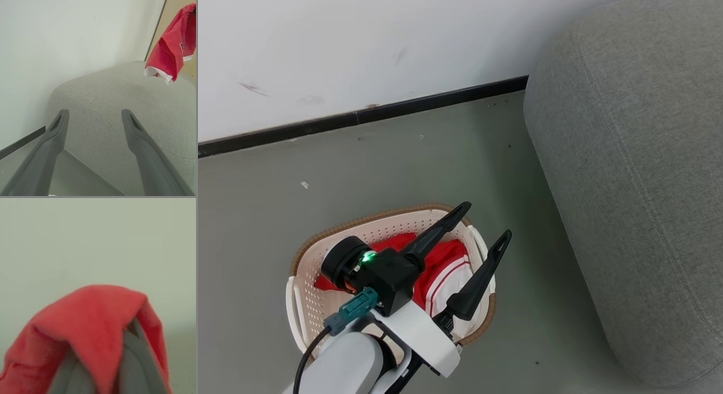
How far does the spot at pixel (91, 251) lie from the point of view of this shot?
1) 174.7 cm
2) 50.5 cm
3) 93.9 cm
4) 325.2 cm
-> 2) 50.5 cm
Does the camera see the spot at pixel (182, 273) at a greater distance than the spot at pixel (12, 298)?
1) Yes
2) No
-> 1) Yes
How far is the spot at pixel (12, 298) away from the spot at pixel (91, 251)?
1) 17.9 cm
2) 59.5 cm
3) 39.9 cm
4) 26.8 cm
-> 1) 17.9 cm
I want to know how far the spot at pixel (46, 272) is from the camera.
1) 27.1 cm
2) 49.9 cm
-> 2) 49.9 cm
